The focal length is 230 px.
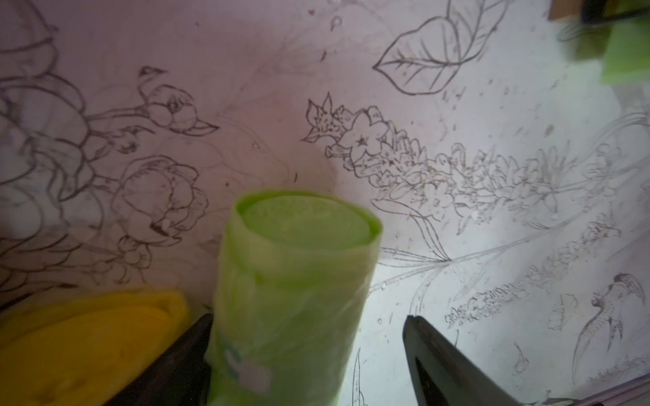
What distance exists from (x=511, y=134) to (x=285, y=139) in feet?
0.38

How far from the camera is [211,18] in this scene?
6.9cm

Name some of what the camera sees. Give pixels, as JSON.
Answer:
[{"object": "green roll", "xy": [295, 280]}]

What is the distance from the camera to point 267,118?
0.269ft

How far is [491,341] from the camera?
0.18 metres

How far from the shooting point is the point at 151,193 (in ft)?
0.26

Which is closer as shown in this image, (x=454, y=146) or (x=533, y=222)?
(x=454, y=146)

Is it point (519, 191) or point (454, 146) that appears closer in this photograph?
point (454, 146)

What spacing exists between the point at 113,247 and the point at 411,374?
0.12m

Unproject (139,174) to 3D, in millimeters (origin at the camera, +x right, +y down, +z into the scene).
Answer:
(-58, -8, 76)

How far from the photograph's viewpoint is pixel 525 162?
126 millimetres

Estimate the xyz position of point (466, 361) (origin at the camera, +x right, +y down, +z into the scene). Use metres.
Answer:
(0.046, 0.046, 0.068)

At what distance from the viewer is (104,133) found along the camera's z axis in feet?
0.23

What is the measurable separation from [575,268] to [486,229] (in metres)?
0.12

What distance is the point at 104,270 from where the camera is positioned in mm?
83

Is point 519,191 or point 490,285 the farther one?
point 490,285

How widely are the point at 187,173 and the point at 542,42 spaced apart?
16.2cm

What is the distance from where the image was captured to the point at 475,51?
0.10 metres
